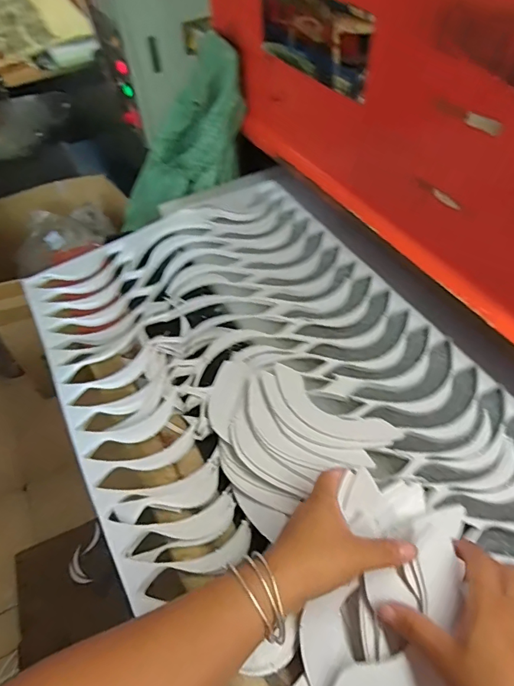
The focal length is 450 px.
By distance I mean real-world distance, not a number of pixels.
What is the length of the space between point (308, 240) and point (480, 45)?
1.240 ft

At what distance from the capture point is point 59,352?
0.662 m

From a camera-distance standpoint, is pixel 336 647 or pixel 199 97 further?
pixel 199 97

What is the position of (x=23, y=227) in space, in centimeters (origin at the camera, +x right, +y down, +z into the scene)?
(-90.2, -44.5, 174.2)

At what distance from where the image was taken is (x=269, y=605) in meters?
0.326

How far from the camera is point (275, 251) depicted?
0.754 meters

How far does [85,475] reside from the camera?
0.513m

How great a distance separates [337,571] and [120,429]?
0.984ft

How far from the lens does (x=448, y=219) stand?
0.542 metres

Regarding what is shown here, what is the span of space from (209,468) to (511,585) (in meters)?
0.309

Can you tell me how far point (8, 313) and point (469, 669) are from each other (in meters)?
1.560

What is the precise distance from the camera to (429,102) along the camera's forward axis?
0.501 metres

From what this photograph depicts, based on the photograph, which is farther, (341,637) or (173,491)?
(173,491)

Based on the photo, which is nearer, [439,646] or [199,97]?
[439,646]

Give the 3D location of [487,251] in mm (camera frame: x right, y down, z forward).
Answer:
(262, -105, 513)

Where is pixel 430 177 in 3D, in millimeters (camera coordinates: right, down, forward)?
(211, -201, 547)

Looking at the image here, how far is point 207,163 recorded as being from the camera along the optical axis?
881 mm

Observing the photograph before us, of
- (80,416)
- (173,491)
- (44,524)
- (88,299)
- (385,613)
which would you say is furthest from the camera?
(44,524)

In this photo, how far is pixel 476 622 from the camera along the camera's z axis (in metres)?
0.332

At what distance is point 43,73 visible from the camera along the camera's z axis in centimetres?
149.8

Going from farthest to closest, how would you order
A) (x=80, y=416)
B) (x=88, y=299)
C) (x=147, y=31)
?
(x=147, y=31) > (x=88, y=299) > (x=80, y=416)

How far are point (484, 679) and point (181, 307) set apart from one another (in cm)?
52.5

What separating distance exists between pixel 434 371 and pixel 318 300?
193 mm
